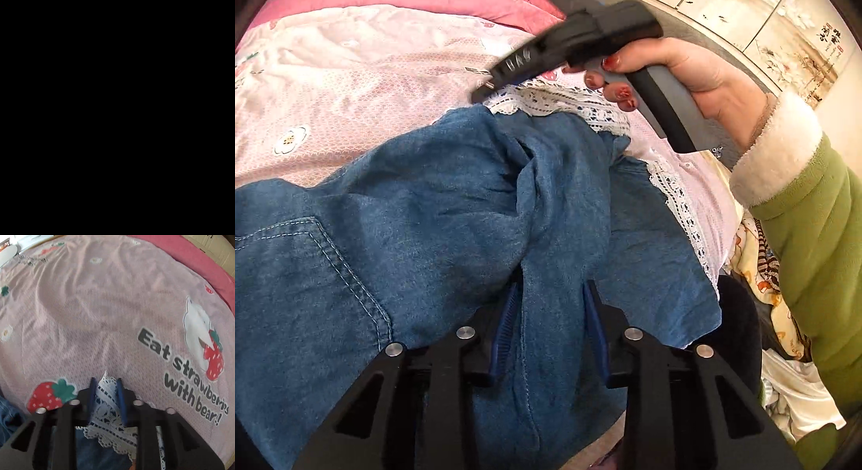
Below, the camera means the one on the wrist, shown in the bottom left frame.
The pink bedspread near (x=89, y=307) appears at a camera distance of 14.8 centimetres.
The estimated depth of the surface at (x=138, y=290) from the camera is 17.2 centimetres.
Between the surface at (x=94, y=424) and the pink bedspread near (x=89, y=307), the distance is 15.3 centimetres.
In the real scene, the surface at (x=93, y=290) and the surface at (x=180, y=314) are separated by 15.4 centimetres, point to point.
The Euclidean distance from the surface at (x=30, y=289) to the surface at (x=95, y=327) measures 17.6 centimetres.
